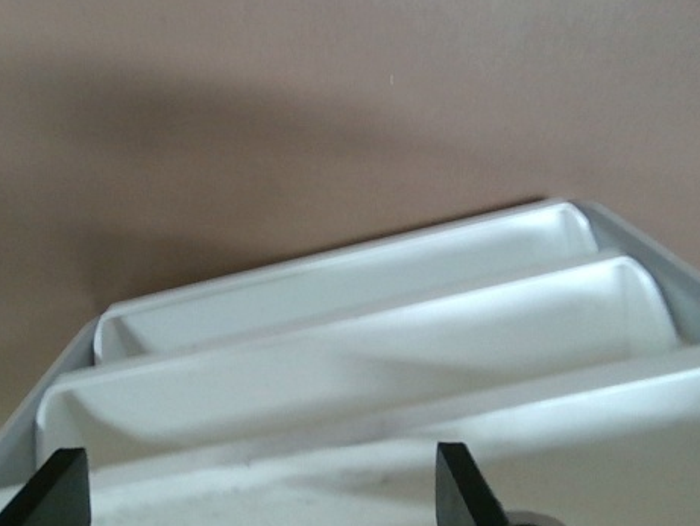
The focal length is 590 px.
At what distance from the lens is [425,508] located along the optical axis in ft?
0.62

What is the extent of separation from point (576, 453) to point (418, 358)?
3.11 inches

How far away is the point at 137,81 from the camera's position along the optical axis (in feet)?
0.92

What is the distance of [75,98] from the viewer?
28.1 centimetres

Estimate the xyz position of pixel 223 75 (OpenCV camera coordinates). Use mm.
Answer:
(-62, -92, 280)

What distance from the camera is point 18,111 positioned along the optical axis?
28.2 centimetres

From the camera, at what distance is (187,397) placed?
258 mm

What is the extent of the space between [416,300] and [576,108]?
0.13m

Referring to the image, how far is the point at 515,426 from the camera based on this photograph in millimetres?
178

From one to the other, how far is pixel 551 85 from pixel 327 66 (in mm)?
110

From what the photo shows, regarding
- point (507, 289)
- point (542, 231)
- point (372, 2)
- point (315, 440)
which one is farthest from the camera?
point (542, 231)

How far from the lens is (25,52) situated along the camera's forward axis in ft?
0.89

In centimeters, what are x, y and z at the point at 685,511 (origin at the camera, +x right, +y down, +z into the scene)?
(10.2, 7.6, 19.1)

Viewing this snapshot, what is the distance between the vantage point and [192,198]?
1.001ft

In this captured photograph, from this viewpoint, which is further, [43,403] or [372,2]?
[372,2]

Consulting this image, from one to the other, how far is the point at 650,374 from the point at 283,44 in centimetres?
20.6

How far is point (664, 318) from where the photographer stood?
0.22m

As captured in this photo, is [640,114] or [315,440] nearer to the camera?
[315,440]

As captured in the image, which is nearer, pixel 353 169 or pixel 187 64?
pixel 187 64

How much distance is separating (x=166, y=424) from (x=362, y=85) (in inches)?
7.23

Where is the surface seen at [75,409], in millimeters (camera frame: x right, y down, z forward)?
(-123, 66, 257)

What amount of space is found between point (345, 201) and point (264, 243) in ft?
0.16

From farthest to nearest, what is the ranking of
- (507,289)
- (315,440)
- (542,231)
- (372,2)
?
(542,231) > (372,2) > (507,289) > (315,440)
